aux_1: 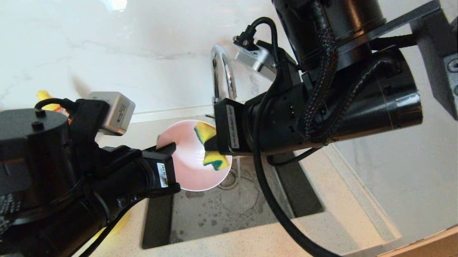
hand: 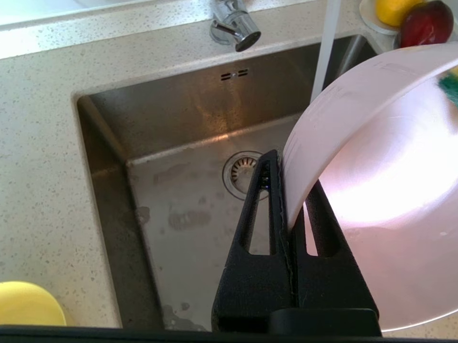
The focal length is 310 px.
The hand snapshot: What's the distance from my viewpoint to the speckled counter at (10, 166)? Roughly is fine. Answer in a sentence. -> The camera sees the speckled counter at (10, 166) at a depth of 40 centimeters.
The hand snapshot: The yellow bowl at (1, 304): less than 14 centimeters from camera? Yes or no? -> No.
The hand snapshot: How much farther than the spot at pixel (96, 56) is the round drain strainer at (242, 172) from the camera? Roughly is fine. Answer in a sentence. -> The depth of the round drain strainer at (242, 172) minus the depth of the spot at pixel (96, 56) comes out to 13 centimeters.
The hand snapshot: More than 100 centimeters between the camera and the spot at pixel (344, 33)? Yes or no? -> No.
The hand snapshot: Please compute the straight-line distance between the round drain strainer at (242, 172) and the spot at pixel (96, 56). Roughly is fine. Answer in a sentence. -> A straight line from the round drain strainer at (242, 172) to the spot at pixel (96, 56) would be 31 centimeters long.
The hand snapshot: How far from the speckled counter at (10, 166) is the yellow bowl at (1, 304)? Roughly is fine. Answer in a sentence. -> distance from the yellow bowl at (1, 304) to the speckled counter at (10, 166) is roughly 17 centimeters
